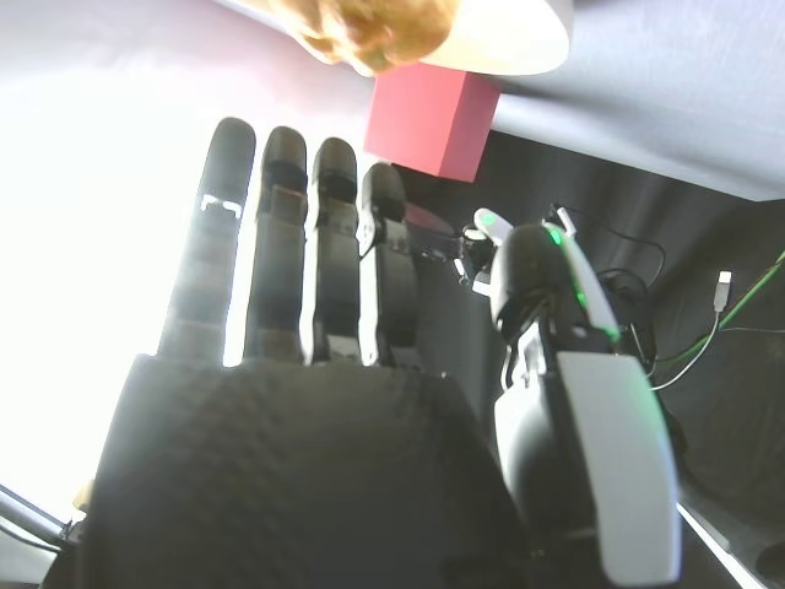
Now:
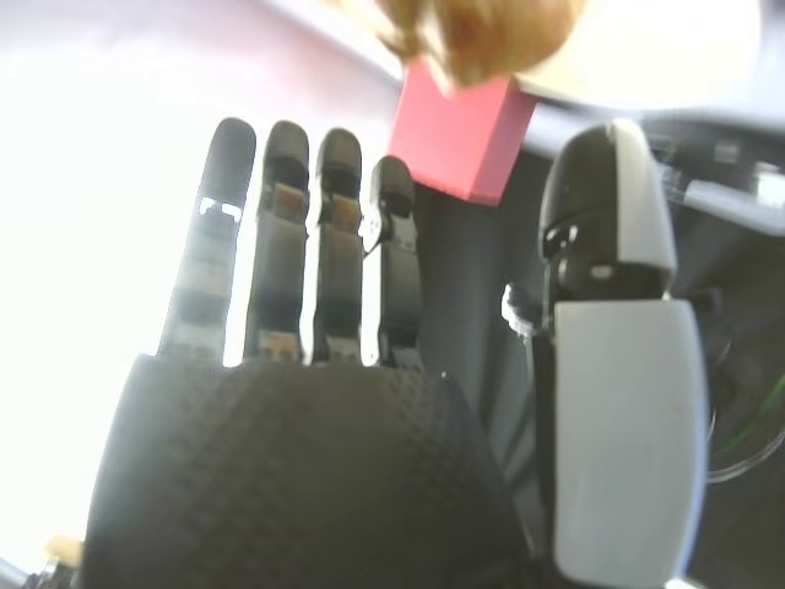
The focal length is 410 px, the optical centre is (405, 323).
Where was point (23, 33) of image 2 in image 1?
[30, 56]
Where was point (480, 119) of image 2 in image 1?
[444, 107]
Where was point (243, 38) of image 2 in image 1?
[230, 48]
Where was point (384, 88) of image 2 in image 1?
[366, 87]
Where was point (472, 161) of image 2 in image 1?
[439, 146]
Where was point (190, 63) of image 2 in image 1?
[182, 74]
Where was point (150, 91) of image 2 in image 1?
[146, 102]
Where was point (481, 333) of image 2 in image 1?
[479, 319]
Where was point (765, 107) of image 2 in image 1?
[672, 74]
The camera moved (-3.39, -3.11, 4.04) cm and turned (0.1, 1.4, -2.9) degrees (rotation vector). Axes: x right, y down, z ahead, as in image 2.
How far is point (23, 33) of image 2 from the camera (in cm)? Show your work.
Same point in image 1: (30, 56)
Lens distortion: too large to triangulate
Depth: about 46.6 cm
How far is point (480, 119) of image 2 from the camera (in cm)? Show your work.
Same point in image 1: (444, 107)
Lens distortion: small
With the camera's turn undone = (444, 107) rotated by (-0.1, -1.4, 2.9) degrees = (445, 110)
Parallax in x = 445 - 480 = -35 px
Pixels from centre = 445 - 405 = 40 px
Depth = (focal length * move right - pixels from centre * move ahead) / parallax = (410 * (-3.39) - 40 * 4.04) / (-35) = (-1389.9 - 161.6) / (-35) = -1551.5 / (-35) = 44.3 cm
